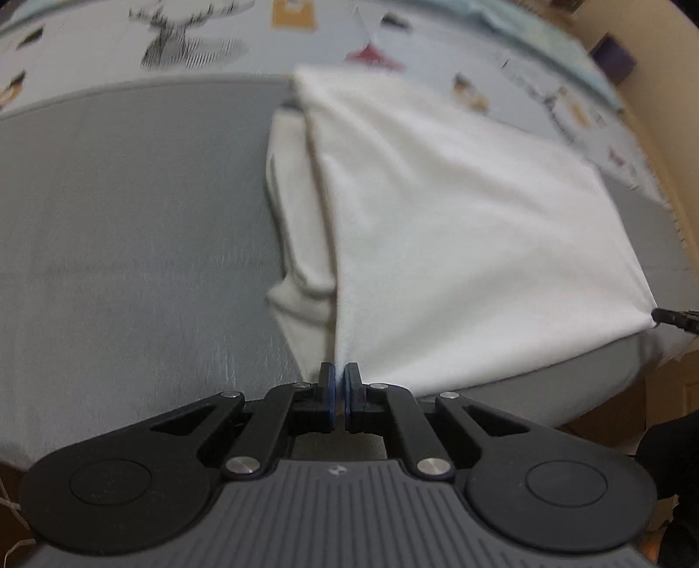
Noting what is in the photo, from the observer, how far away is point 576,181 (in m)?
0.335

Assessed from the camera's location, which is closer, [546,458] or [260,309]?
[546,458]

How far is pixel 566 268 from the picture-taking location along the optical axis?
0.876 feet

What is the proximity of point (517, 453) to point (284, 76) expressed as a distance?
1.148 feet

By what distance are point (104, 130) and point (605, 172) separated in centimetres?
77.7

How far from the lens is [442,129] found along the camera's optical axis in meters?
0.260

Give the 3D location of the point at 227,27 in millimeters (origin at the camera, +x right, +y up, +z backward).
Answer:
(-141, 330, -285)

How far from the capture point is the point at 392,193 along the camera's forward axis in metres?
0.226

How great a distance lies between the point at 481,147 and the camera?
10.86 inches

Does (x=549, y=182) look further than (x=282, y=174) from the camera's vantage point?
Yes

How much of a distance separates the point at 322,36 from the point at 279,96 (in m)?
0.157

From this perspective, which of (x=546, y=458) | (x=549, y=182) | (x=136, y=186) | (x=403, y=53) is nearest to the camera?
(x=546, y=458)

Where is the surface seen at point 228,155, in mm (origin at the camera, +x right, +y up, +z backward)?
(-90, 110, -232)

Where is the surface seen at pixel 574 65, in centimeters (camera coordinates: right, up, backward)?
(76.9, 75.0, -65.9)

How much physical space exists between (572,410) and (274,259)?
298 mm

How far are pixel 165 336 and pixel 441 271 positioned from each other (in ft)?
0.622

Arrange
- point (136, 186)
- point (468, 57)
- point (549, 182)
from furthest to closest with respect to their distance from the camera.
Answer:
point (468, 57)
point (549, 182)
point (136, 186)

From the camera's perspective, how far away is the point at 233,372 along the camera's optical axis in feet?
0.617

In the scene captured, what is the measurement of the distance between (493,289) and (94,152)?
0.348 metres

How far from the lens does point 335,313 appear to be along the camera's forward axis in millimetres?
203

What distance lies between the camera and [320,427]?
10.0 centimetres

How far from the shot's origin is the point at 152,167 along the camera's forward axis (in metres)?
0.211

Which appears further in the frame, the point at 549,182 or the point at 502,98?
the point at 502,98
